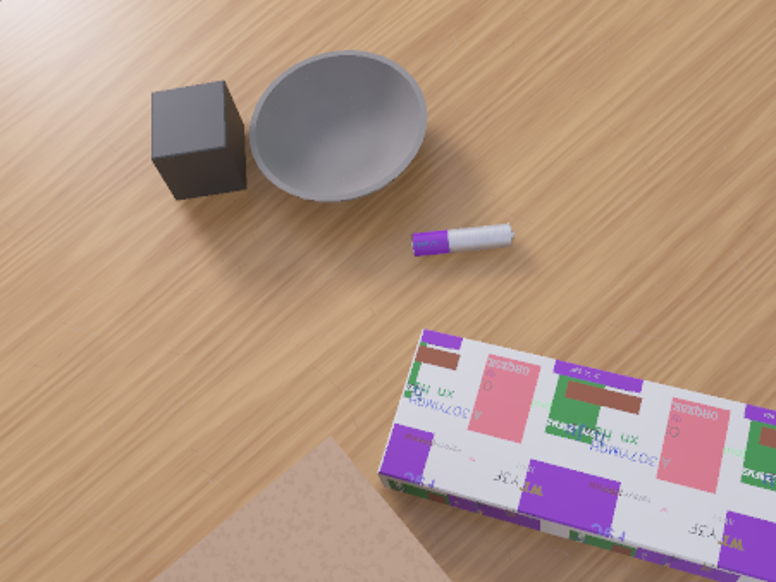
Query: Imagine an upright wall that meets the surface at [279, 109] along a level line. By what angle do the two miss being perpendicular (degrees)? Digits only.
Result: 55
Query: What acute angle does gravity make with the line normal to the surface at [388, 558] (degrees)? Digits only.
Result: 0
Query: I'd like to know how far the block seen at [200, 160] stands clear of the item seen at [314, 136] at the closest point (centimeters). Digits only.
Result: 0.7
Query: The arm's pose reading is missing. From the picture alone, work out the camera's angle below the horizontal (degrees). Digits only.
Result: 63
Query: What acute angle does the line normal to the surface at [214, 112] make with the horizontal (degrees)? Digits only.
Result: 89
